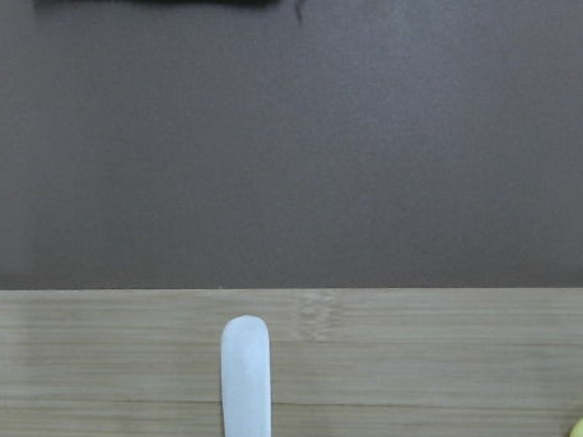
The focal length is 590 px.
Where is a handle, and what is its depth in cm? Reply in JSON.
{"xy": [246, 340], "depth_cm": 20.4}
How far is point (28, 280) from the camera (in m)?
0.240
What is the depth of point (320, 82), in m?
0.234
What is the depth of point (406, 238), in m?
0.228
